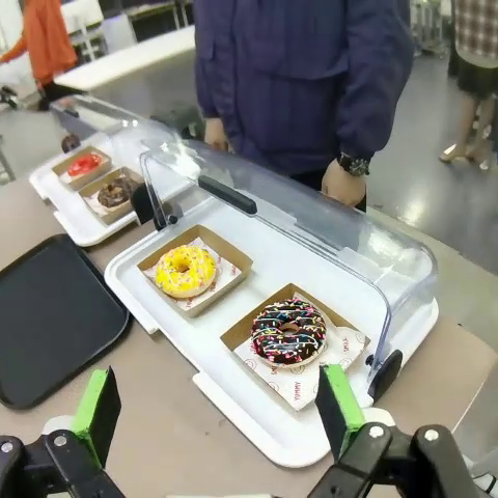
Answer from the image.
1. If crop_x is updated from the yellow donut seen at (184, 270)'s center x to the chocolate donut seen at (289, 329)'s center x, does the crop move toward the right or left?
right
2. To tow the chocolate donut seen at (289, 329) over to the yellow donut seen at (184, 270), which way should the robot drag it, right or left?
left
